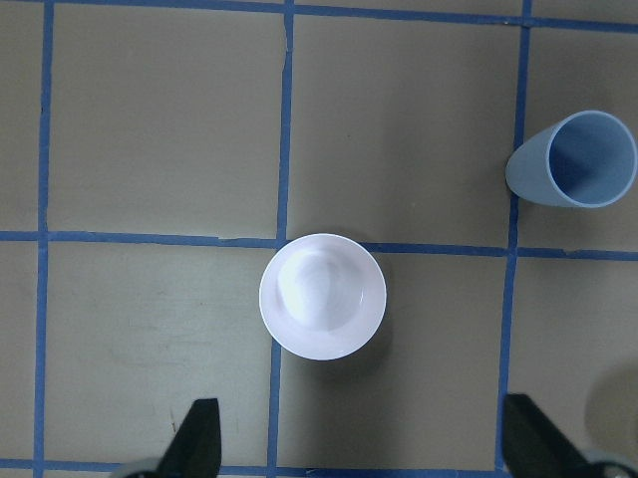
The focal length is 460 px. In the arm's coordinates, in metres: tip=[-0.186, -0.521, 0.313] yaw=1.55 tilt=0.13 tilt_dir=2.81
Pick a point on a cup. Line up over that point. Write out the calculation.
Cup: pixel (579, 163)
Where the gripper would land: (324, 300)
Offset right in the picture ~ 0.245 m
Offset up in the picture ~ 0.128 m
Picture right, in the arm's axes = (cos(yaw), sin(yaw)) = (cos(1.55), sin(1.55)) = (0.021, 1.000)
Picture up, in the arm's axes = (-sin(yaw), cos(yaw)) = (-1.000, 0.021)
Move = offset right * picture right + offset up * picture up = 0.245 * (0.021, 1.000) + 0.128 * (-1.000, 0.021) = (-0.123, 0.248) m
Target = tip + move = (-0.186, -0.521) + (-0.123, 0.248) = (-0.309, -0.273) m
Distance to move = sqrt((-0.123)**2 + 0.248**2) = 0.277 m
Lined up already (within 0.02 m)? 0.277 >= 0.02, so no
